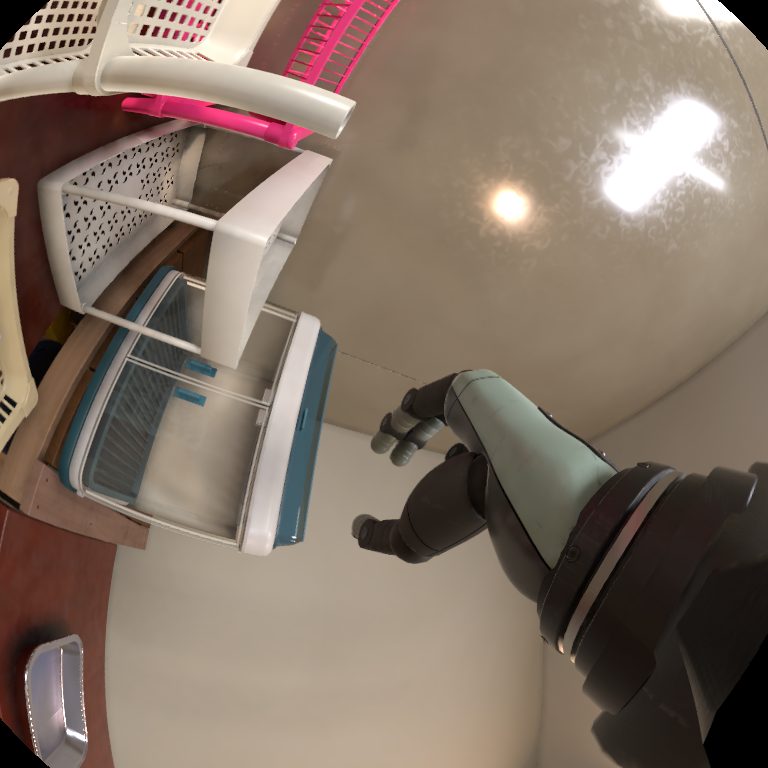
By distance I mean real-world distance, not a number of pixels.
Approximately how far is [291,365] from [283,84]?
1.280ft

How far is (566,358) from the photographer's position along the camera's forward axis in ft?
2.861

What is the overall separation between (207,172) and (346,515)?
44.15 inches

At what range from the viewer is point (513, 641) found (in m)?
1.013

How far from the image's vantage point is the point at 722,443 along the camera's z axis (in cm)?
68.6

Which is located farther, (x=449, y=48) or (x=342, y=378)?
(x=342, y=378)

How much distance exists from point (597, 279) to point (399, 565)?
115.6 centimetres

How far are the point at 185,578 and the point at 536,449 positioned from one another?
1.043m

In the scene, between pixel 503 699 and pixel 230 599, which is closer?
pixel 230 599

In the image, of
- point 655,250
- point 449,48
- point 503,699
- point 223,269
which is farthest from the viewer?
point 503,699

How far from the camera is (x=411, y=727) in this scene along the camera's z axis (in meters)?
0.622

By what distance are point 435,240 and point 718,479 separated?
0.653 metres

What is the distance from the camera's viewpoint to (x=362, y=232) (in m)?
0.589

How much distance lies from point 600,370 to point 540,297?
18.28 inches

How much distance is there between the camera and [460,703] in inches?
29.26

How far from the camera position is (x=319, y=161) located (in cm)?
38.6

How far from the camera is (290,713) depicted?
53.2cm

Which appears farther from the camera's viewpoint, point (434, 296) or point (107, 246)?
point (434, 296)

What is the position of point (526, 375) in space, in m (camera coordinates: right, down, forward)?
(0.475, -0.028, 0.949)

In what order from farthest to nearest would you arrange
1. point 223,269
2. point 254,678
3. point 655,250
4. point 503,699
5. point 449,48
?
point 503,699 → point 254,678 → point 655,250 → point 449,48 → point 223,269

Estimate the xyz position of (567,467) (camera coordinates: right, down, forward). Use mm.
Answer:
(47, 22, 67)

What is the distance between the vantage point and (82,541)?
36.9 cm

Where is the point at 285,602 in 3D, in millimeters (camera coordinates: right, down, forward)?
(-316, 701, 775)
